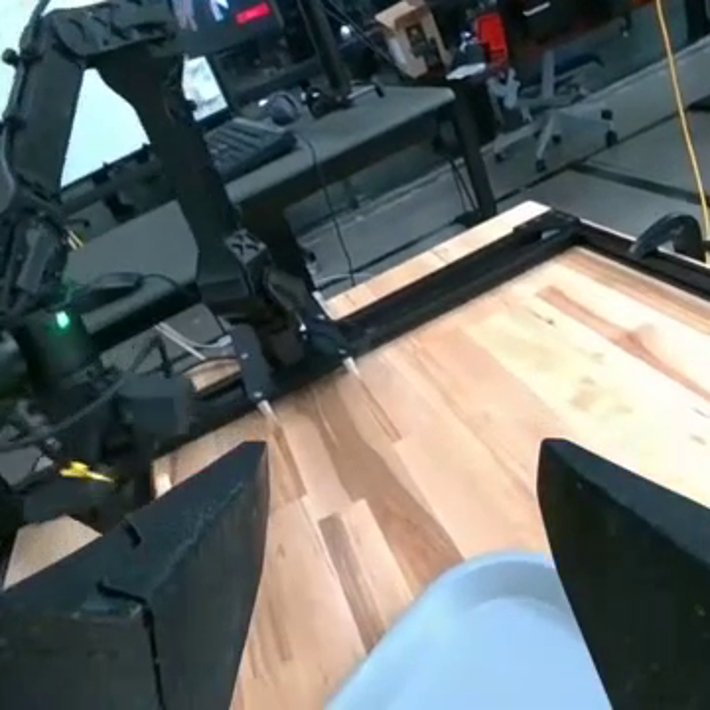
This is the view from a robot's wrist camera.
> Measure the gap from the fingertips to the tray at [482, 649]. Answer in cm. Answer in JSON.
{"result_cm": 33.3}
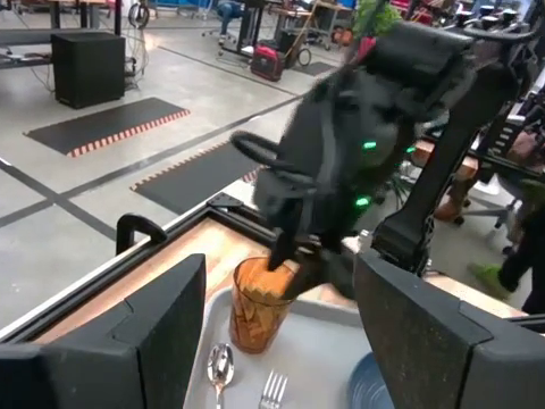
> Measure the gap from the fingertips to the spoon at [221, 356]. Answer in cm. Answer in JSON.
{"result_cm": 43.5}
